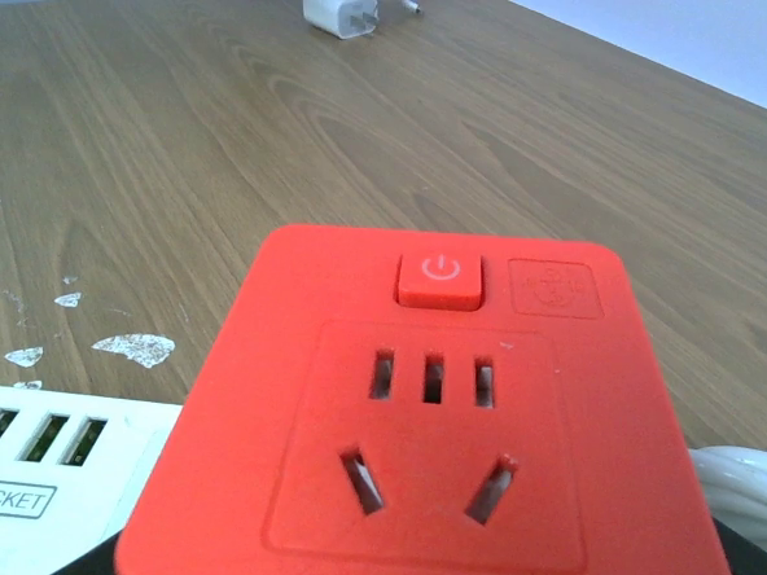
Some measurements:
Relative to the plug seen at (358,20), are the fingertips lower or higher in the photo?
Lower.
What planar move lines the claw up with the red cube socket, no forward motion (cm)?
0.1 to the right; 3.4 up
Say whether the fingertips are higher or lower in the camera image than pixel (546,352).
Lower.
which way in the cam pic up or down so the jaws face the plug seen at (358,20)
up
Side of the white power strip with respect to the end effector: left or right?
left
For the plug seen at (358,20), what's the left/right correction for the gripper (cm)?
4.7 to the left
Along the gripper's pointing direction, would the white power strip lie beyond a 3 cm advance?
No.
